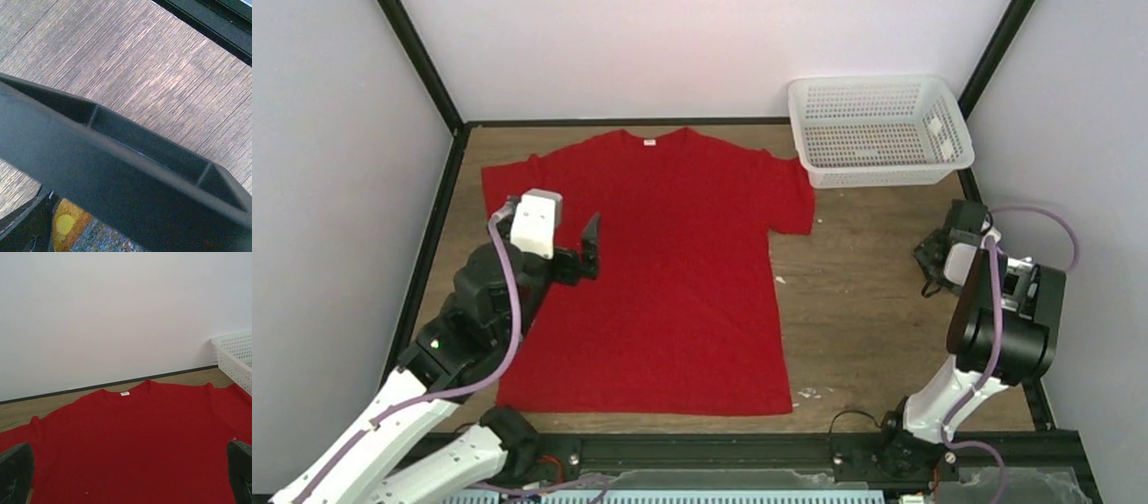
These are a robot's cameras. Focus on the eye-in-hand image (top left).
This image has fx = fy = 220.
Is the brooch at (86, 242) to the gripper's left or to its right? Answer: left
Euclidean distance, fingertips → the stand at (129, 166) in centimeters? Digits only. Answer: 6.9
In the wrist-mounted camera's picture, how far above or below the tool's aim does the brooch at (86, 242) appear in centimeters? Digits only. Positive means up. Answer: -0.8
